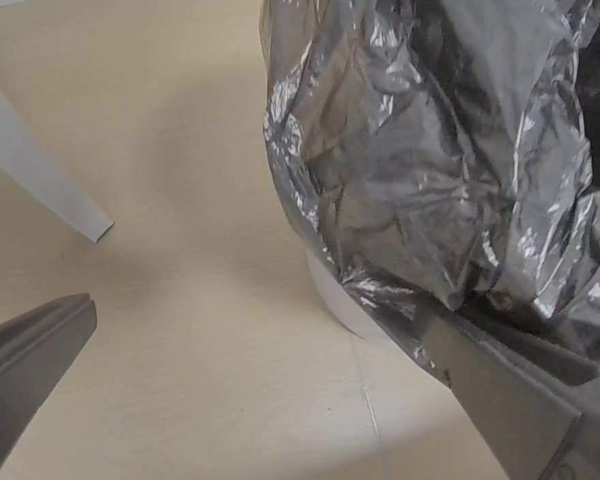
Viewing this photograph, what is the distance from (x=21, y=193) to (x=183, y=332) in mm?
203

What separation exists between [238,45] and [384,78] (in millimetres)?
356

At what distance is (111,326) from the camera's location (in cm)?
27.1

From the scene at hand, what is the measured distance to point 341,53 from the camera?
0.079 metres

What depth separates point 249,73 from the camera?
35.5 centimetres

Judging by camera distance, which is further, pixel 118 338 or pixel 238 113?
pixel 238 113

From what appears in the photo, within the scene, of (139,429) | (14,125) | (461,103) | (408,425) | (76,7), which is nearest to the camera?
(461,103)

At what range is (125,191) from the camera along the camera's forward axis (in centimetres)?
29.9

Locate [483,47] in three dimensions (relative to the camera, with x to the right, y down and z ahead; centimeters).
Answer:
(4.2, -3.9, 6.6)

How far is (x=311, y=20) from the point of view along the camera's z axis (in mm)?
86

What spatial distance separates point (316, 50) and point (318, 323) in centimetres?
25.0

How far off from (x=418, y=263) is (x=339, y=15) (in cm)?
6.4

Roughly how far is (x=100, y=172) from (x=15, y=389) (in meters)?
0.288

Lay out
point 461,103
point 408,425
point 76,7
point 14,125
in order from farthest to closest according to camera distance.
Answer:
point 76,7, point 408,425, point 14,125, point 461,103

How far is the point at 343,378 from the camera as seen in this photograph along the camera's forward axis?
0.295 meters

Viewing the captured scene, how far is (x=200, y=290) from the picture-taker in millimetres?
292

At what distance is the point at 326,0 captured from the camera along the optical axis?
83 millimetres

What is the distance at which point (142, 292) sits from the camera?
282 mm

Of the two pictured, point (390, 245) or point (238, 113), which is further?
point (238, 113)

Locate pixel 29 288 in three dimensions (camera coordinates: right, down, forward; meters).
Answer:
(-0.227, 0.057, 0.261)

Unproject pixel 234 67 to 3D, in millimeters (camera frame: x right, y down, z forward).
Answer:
(-71, -189, 354)

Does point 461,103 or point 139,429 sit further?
point 139,429

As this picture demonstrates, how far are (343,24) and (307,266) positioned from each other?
24.6 cm
